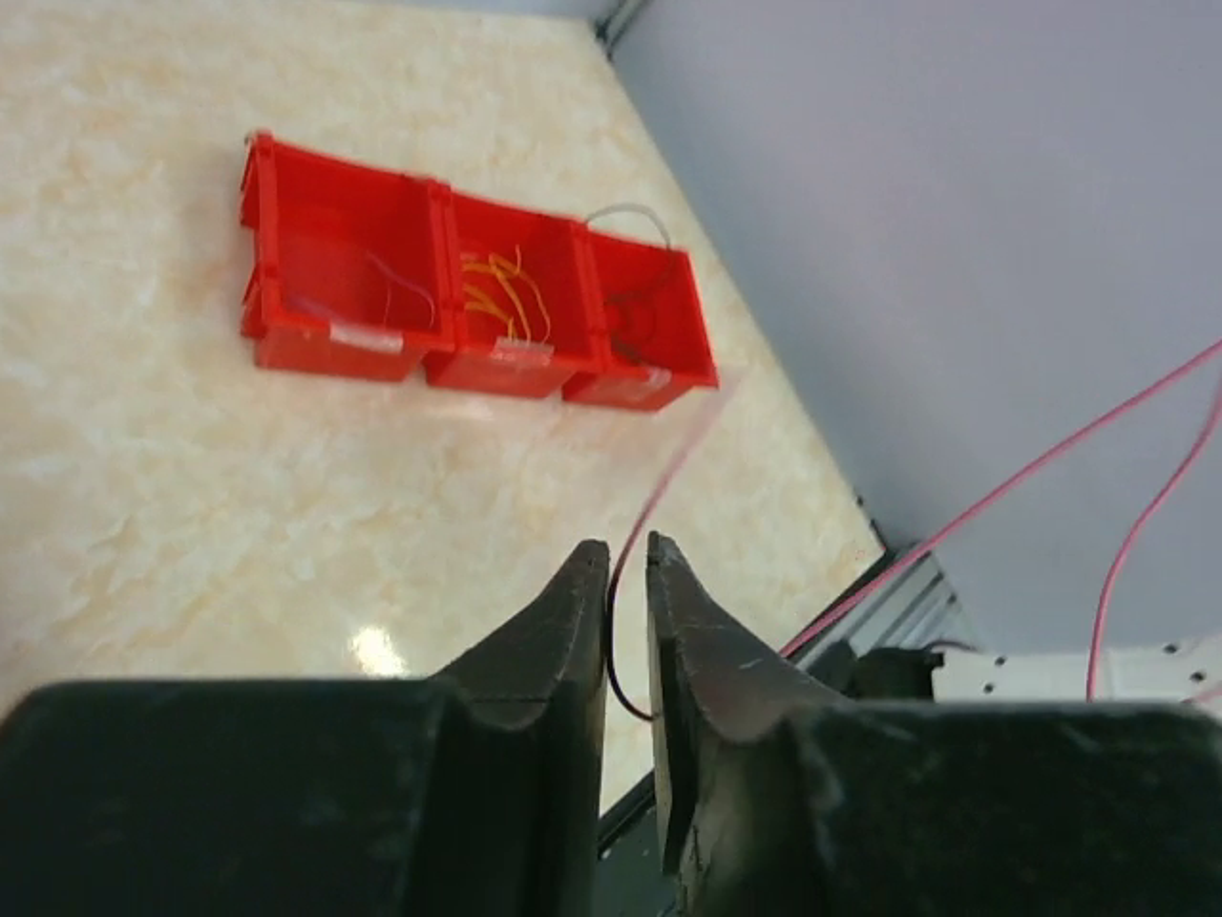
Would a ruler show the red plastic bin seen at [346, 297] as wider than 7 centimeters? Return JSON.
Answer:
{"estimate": true}
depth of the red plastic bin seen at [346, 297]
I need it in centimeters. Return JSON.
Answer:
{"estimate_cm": 55.2}
